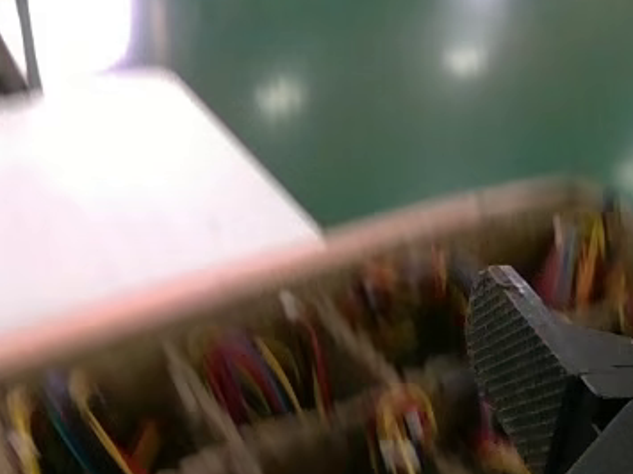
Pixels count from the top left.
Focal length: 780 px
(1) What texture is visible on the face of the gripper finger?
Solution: A ridged, grid-like texture.
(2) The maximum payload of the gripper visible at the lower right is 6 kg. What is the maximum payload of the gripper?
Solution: The maximum payload of the gripper is 6 kg.
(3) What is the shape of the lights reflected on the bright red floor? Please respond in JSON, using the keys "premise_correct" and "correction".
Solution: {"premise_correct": false, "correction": "The floor is green, not bright red."}
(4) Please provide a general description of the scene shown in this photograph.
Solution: The photograph shows a blurred view of a brown, divided container holding bundles of colourful, wire-like strands. A white, flat surface lies beyond it on the left, and a shiny green floor fills much of the background. A dark gripper finger is visible at the lower right.
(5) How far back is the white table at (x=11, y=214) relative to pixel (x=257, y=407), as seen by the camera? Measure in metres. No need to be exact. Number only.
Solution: 0.5
